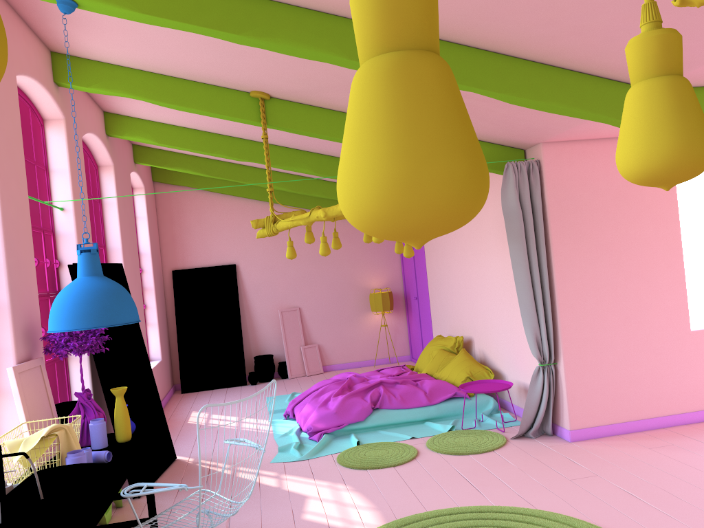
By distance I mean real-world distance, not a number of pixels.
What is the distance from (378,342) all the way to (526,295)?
5694 millimetres

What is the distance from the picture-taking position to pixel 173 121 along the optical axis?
7.44m

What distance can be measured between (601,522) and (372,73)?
4530 millimetres

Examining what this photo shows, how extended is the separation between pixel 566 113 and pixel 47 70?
14.4ft

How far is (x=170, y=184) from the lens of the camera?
1120 centimetres

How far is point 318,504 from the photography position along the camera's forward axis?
499cm

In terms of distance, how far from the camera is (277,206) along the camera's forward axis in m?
11.5

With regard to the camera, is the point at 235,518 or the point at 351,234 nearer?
the point at 235,518

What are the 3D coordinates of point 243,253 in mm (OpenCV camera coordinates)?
(-2024, -331, 11395)

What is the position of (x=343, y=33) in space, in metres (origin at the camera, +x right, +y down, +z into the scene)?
(-0.06, -1.53, 3.91)

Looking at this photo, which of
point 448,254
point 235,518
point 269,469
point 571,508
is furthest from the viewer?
point 448,254

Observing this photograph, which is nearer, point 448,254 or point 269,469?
point 269,469

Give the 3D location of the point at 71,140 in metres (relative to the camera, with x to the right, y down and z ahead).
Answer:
(-2.73, -1.27, 5.92)

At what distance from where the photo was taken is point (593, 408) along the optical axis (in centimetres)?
598

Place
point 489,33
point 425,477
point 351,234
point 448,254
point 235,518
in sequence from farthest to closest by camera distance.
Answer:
point 351,234, point 448,254, point 425,477, point 235,518, point 489,33

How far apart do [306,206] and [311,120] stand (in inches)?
220

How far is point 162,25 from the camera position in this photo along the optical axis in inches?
151

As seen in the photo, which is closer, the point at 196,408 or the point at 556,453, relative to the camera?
the point at 556,453

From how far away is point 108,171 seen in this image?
25.7ft

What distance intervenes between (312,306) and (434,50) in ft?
36.9

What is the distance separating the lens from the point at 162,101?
5682 mm

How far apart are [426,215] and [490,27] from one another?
3762mm

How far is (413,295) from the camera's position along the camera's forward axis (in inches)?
445
